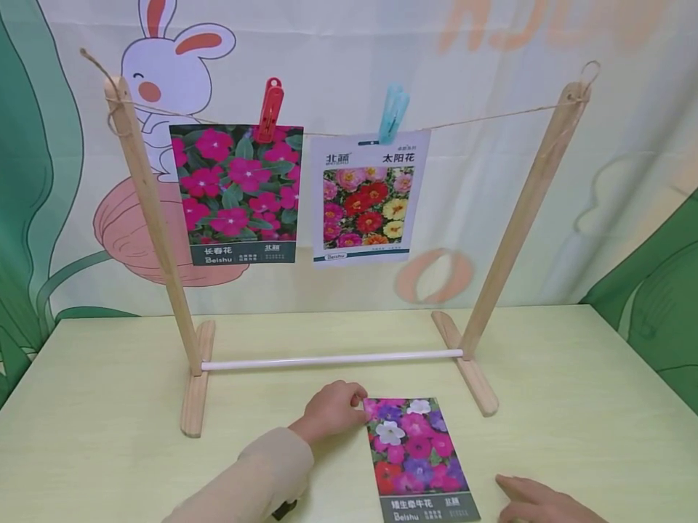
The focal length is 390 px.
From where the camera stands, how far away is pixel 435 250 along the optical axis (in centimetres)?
67.9

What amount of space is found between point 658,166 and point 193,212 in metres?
0.66

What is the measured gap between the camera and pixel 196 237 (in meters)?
0.39

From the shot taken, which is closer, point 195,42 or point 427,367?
point 195,42

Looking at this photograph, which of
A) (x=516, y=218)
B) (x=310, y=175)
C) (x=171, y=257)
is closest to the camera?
(x=310, y=175)

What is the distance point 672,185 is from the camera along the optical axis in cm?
62.9

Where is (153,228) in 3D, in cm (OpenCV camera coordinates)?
(-19.8, -3.8, 38.1)

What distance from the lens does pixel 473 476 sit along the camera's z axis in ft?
1.66

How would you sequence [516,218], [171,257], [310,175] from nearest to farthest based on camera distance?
[310,175]
[171,257]
[516,218]

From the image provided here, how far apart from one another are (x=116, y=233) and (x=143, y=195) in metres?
0.24

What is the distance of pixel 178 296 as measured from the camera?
1.498 feet

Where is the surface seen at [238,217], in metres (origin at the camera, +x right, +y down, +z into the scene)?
(-0.112, -0.050, 0.387)

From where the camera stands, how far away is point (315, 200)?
1.300 ft

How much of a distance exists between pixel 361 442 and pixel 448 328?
28.5cm

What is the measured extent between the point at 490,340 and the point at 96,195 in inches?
26.88

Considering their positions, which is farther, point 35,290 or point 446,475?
point 35,290

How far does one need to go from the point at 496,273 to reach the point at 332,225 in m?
0.25

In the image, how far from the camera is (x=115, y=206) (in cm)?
51.1

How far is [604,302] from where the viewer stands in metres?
0.78

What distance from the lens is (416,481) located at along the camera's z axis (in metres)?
0.49

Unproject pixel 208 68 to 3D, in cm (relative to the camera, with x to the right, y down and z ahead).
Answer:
(-15.6, -24.0, 42.2)

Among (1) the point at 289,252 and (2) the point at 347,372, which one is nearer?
(1) the point at 289,252

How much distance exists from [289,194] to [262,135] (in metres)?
0.07
